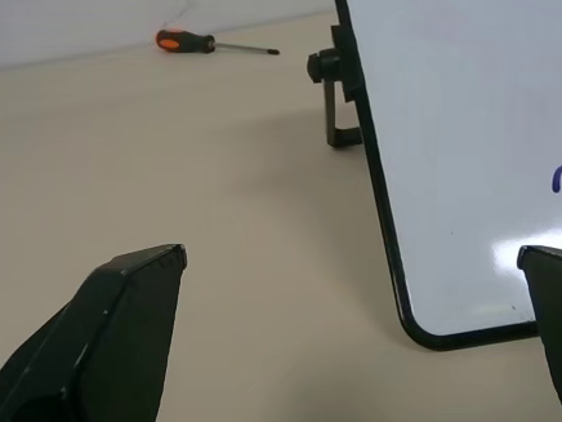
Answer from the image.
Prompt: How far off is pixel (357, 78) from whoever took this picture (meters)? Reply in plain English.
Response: From where the picture was taken, pixel (357, 78) is about 0.200 meters away.

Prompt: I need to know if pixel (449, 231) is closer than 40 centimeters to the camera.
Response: Yes

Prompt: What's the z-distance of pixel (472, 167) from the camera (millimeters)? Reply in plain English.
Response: In camera coordinates, pixel (472, 167) has a depth of 185 millimeters.

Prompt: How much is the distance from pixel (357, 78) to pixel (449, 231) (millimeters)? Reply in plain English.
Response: The estimated distance from pixel (449, 231) to pixel (357, 78) is 70 millimeters.

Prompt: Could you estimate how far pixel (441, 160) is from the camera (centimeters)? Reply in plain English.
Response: Pixel (441, 160) has a depth from the camera of 18.8 centimeters.

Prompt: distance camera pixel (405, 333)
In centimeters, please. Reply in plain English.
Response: Seen from the camera, pixel (405, 333) lies at a depth of 18.0 centimeters.

